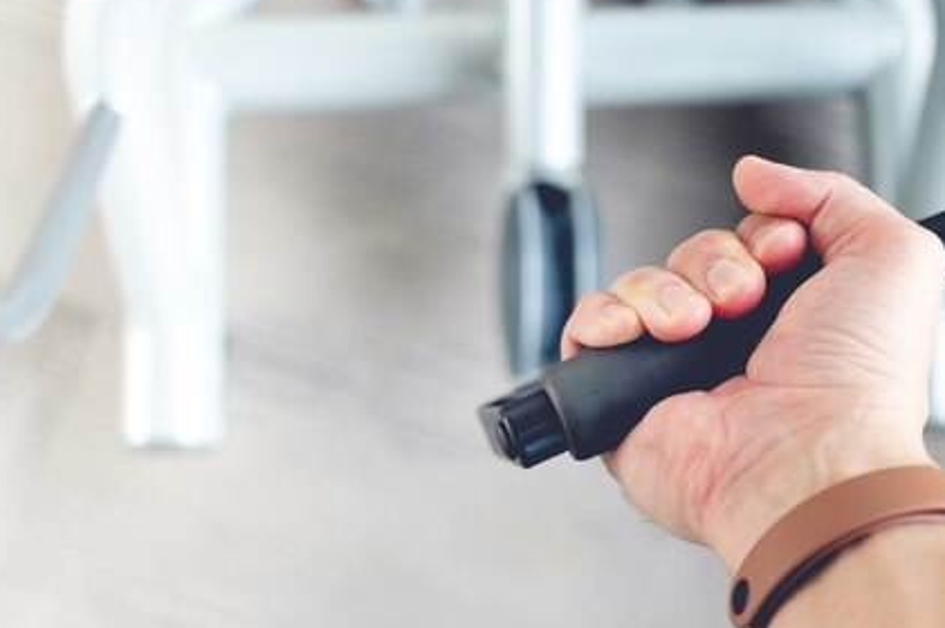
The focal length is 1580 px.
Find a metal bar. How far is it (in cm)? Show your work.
Pixel: (607, 59)
Edge pixels: (196, 66), (890, 45)
Apparent size = √((890 − 196)² + (66 − 45)²) = 694 px
Physical size ≈ 54.3 cm
Depth = focal length × physical size ÷ apparent size = 1580 × 54.3 ÷ 694 = 123.6 cm
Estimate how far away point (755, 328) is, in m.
0.890
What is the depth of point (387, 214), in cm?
142.5
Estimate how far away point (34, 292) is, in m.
1.116
